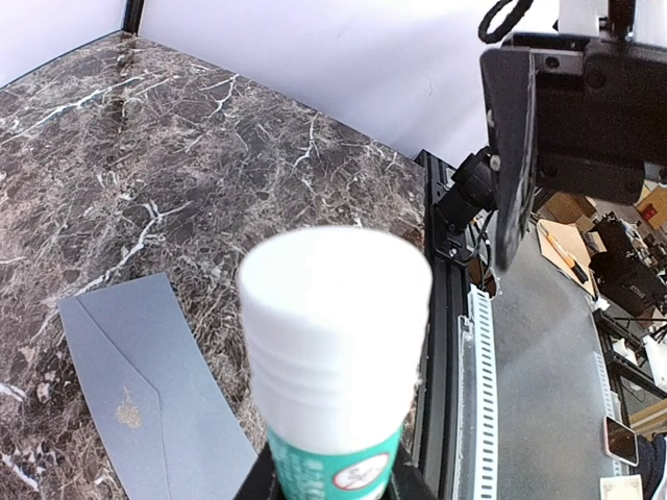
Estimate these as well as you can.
The surface at (39, 391) appears at a camera distance of 8 inches.
Going straight from the surface at (582, 210) to the surface at (578, 290) covers 119 inches.
The surface at (564, 207) and the surface at (472, 226) sit about 125 inches from each other.
